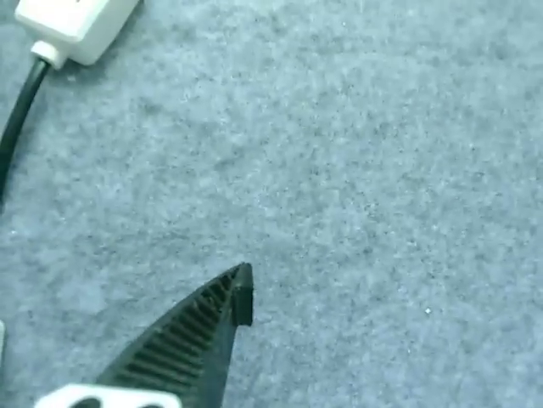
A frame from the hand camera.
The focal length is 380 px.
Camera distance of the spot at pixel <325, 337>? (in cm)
Approximately 14.7 cm.
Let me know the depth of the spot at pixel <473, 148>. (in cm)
About 17.5 cm.
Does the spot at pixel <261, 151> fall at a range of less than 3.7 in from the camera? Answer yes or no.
no
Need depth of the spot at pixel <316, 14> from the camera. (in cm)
18.0 cm.
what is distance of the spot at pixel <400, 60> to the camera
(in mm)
About 180 mm.
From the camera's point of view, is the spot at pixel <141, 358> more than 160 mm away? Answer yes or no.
no
